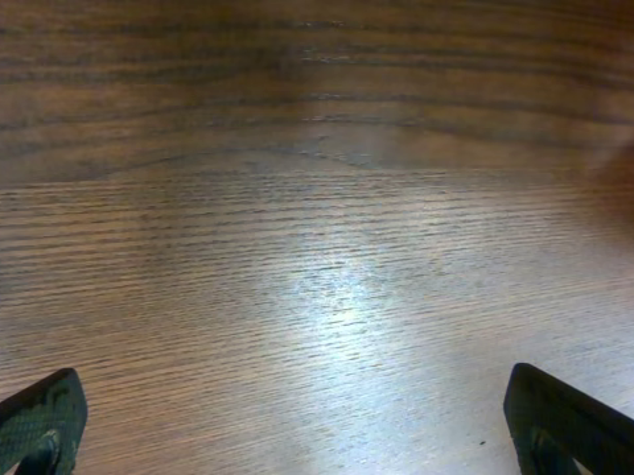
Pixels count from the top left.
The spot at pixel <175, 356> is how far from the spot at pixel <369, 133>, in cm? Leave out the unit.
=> 8.8
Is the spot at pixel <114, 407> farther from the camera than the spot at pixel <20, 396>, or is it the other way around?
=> spot at pixel <114, 407>
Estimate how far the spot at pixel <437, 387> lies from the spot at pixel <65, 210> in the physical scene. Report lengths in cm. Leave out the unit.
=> 16.7
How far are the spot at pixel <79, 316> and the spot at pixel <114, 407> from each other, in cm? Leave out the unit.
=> 3.6
